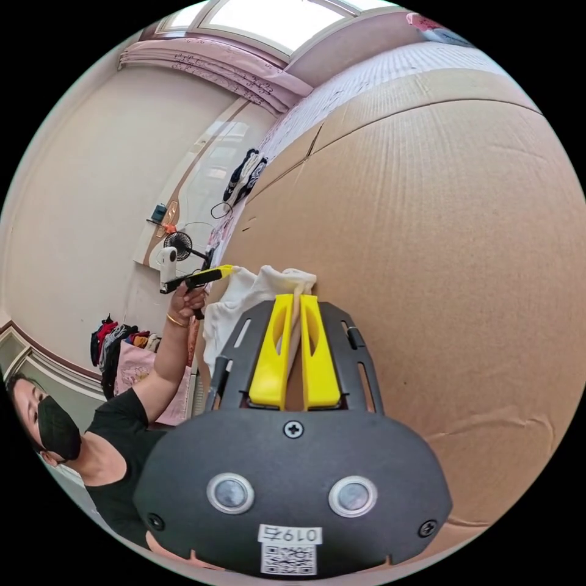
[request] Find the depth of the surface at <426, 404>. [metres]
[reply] 0.132 metres
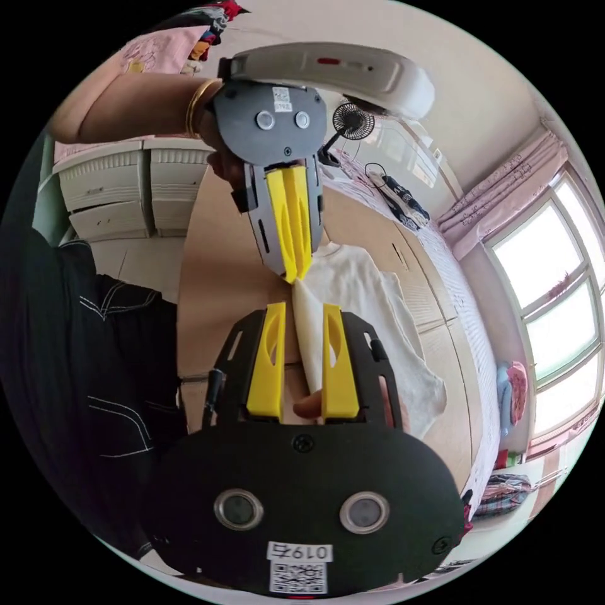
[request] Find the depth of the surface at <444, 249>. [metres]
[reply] 2.032 metres
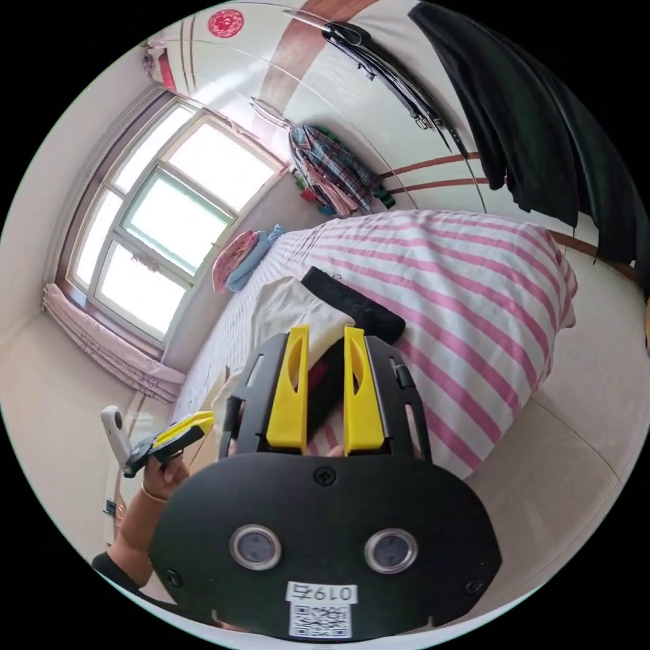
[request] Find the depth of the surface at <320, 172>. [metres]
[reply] 1.772 metres
